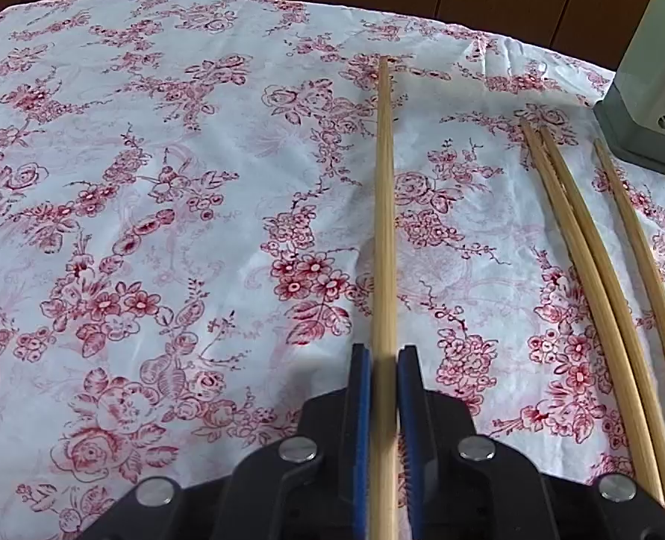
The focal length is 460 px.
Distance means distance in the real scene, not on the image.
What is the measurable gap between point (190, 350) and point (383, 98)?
0.491 feet

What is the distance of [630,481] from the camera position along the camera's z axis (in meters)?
0.059

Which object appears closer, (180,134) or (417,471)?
(417,471)

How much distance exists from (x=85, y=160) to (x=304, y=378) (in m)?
0.132

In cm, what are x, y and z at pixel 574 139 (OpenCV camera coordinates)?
(12.7, -6.9, 21.2)

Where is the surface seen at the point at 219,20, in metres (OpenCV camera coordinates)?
(-0.076, -0.157, 0.255)

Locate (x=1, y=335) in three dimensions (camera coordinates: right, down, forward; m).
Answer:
(-0.111, 0.023, 0.123)

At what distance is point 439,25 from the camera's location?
277 millimetres

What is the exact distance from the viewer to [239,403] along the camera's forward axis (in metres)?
0.121

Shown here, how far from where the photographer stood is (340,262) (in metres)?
0.152

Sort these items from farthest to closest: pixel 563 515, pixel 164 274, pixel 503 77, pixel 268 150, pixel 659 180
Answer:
pixel 503 77 → pixel 659 180 → pixel 268 150 → pixel 164 274 → pixel 563 515

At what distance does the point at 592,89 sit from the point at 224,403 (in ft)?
0.949

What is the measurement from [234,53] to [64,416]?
7.92 inches

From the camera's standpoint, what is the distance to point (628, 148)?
207mm

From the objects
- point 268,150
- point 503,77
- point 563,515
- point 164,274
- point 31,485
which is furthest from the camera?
point 503,77

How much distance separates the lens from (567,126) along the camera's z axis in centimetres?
21.9

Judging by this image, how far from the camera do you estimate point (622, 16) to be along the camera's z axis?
1027 millimetres

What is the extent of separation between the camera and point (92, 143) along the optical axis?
179 millimetres

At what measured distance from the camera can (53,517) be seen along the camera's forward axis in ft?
0.309

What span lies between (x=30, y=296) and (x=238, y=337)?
0.077 metres

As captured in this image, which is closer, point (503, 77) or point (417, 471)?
point (417, 471)

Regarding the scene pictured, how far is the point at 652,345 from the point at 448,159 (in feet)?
0.379

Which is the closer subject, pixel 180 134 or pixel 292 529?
pixel 292 529
